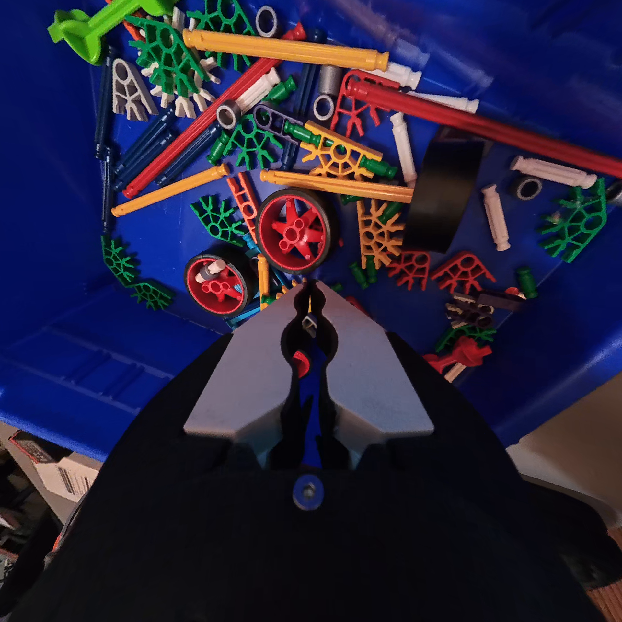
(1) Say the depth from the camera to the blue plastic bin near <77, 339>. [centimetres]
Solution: 16.8 cm
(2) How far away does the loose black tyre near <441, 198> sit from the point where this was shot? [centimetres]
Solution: 9.4 cm
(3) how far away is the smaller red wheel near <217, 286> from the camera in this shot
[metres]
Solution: 0.166 m
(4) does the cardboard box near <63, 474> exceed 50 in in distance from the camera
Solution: No
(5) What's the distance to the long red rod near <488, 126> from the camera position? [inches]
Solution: 4.2 in
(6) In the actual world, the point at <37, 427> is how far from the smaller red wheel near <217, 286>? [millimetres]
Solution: 113 mm
